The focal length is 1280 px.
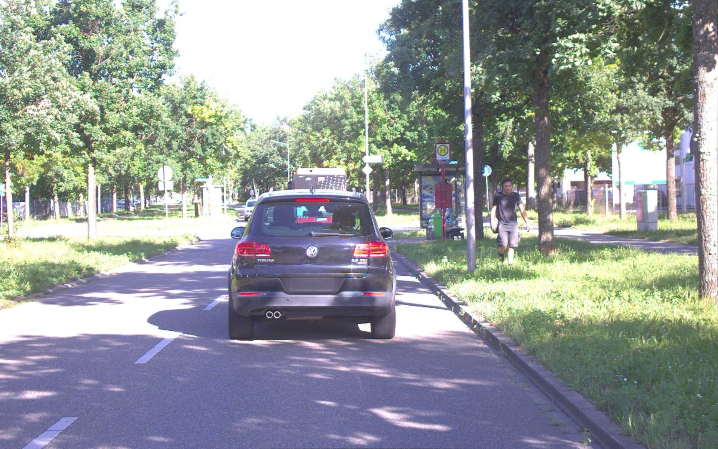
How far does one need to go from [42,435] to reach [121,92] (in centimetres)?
3526

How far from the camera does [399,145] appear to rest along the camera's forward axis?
77.9m

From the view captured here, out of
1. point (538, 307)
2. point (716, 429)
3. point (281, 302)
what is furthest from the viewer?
point (538, 307)

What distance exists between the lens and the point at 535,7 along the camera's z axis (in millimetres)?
25261

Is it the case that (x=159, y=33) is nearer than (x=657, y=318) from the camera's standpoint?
No

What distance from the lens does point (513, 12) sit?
26183mm

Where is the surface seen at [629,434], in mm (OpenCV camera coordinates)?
(1712, 1336, 8032)

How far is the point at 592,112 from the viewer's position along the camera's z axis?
37.0 meters

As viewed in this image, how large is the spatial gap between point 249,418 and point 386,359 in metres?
3.65

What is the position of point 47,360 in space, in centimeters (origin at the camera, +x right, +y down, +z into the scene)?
(-311, 140, 1289)

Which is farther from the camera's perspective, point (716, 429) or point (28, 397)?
point (28, 397)

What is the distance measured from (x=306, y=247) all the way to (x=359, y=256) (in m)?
0.56

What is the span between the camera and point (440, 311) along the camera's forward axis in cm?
1800

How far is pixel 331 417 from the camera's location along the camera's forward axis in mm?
9167

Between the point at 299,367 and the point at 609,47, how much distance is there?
45.8 feet

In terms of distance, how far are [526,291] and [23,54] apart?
1953 cm

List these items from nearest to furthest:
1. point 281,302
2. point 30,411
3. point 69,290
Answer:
point 30,411
point 281,302
point 69,290

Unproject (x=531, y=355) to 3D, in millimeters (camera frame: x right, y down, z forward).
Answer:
(1653, 1269, 12072)

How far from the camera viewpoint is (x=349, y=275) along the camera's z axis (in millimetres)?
12942

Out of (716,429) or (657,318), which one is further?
(657,318)

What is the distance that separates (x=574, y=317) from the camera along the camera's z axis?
1419cm

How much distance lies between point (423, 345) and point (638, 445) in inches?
249

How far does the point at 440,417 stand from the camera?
9.19 metres
